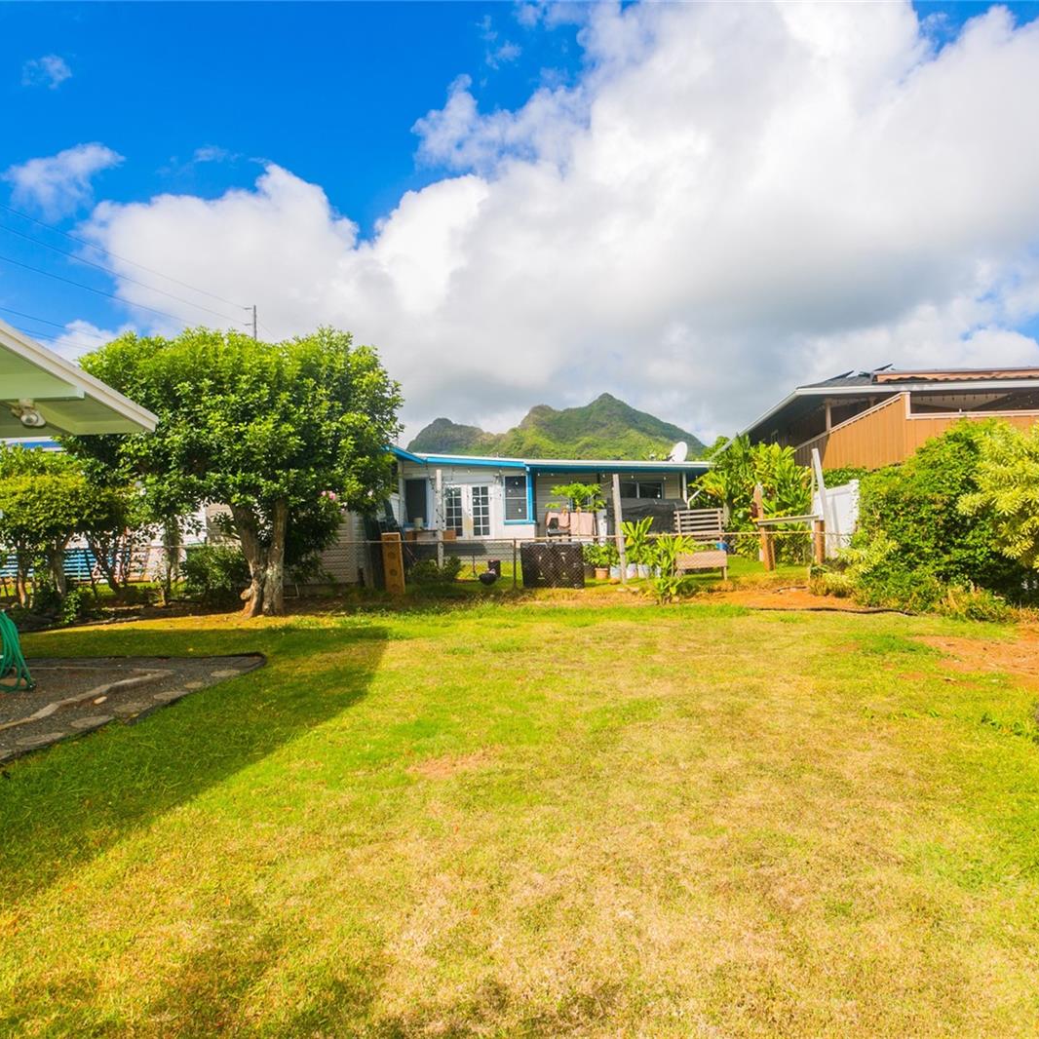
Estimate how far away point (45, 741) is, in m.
4.281
